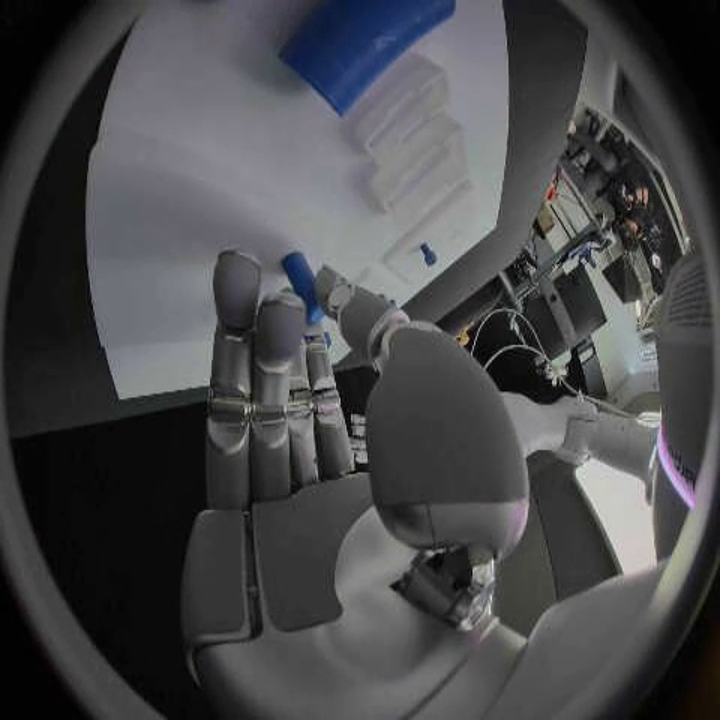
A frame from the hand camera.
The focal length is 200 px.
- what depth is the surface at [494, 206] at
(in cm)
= 19.5
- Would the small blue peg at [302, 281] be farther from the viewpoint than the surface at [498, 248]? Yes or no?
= no
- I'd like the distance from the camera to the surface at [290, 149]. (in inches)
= 3.1
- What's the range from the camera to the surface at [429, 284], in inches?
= 13.6
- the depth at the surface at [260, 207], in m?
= 0.095
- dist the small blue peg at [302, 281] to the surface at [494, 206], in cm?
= 25.6
